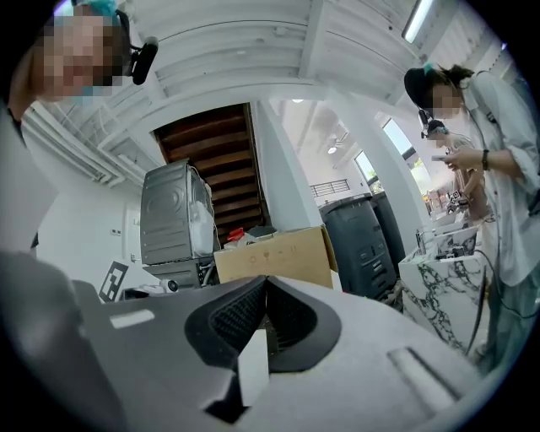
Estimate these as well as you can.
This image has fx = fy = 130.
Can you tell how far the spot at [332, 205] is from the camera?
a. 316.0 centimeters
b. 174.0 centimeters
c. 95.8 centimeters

c

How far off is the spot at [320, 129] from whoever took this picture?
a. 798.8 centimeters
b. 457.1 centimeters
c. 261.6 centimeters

b

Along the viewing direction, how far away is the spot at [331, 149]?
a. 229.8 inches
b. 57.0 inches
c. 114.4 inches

a

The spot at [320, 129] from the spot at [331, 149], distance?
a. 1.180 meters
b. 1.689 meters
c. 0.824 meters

b

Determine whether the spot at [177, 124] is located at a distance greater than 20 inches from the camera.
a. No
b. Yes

b

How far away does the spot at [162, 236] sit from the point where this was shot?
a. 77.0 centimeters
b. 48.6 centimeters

a

